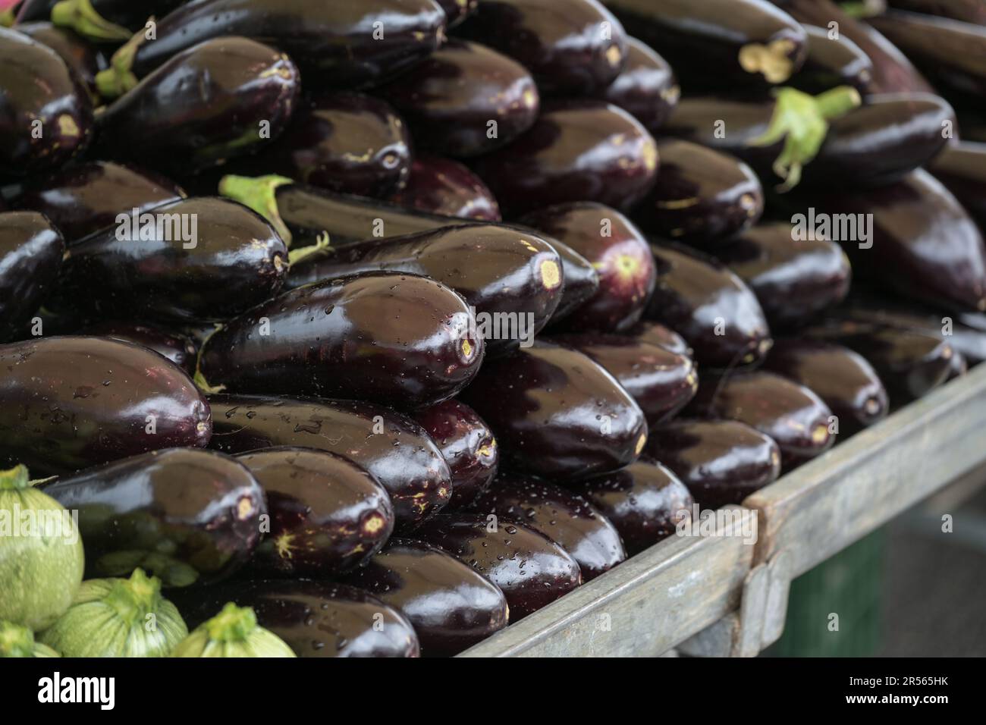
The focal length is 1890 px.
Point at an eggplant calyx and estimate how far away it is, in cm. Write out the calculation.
Location: (259, 197)
Edges: (230, 174), (290, 230)
Size in pixels = √((290 - 230)² + (230 - 174)²) = 82 px
True size ≈ 5.8 cm
Depth = focal length × true size / size in pixels = 1890 × 5.8 / 82 = 133.7 cm
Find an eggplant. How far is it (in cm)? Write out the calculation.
Location: (350, 342)
Edges: (200, 352), (480, 337)
Size in pixels = √((480 - 200)² + (352 - 337)²) = 280 px
True size ≈ 17.2 cm
Depth = focal length × true size / size in pixels = 1890 × 17.2 / 280 = 116.1 cm
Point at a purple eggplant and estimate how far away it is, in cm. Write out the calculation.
Location: (346, 440)
Edges: (210, 399), (450, 479)
Size in pixels = √((450 - 210)² + (479 - 399)²) = 253 px
True size ≈ 15.3 cm
Depth = focal length × true size / size in pixels = 1890 × 15.3 / 253 = 114.3 cm
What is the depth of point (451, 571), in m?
1.127
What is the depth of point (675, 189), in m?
1.563
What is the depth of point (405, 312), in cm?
114.3
